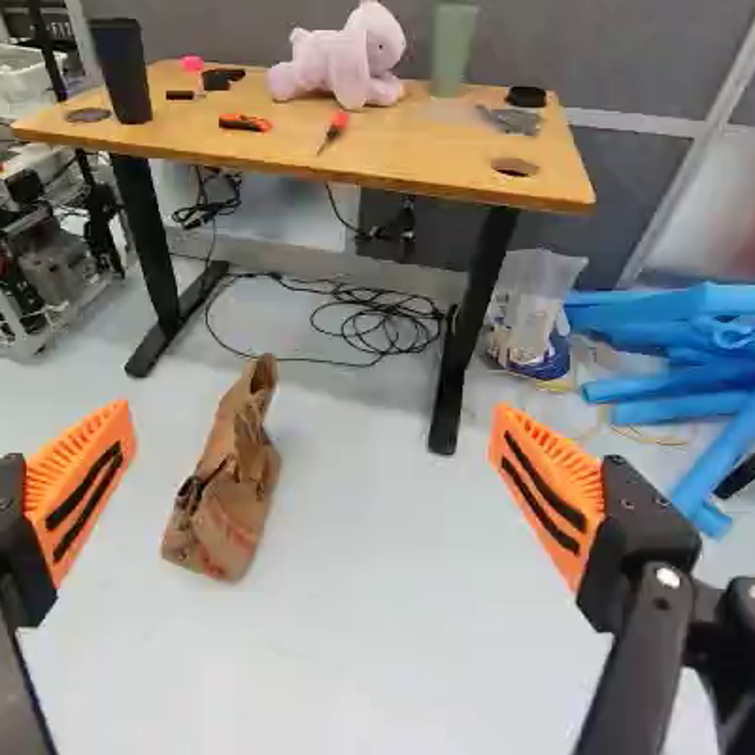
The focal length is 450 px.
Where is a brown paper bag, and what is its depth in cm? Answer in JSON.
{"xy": [216, 523], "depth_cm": 78.1}
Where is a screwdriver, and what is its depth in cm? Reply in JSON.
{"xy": [335, 133], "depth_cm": 85.6}
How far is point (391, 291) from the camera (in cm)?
163.6
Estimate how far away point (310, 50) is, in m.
0.95
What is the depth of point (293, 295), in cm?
162.4
